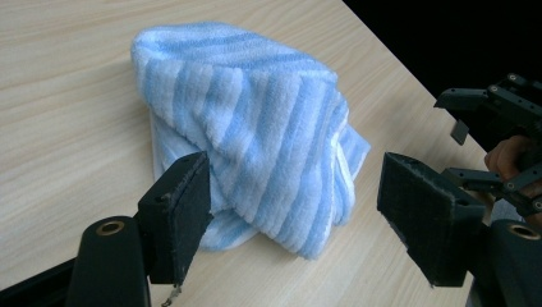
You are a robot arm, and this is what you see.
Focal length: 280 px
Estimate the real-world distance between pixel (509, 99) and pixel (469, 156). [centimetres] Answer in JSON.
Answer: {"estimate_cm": 14.0}
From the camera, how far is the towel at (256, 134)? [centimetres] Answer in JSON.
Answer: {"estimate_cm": 16.8}
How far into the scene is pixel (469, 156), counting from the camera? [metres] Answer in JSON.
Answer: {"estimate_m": 0.376}
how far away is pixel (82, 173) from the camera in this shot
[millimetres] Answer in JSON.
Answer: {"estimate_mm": 180}
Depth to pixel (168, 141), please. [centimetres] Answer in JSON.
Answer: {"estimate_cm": 18.2}
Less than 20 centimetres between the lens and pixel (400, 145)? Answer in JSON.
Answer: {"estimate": false}
